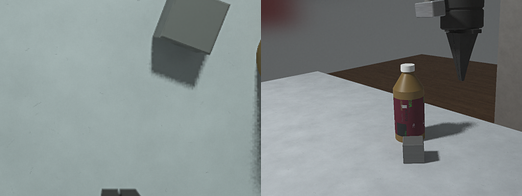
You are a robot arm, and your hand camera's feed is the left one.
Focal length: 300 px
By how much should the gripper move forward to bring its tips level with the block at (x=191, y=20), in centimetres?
12.4 centimetres
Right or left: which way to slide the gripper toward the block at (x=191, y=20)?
right
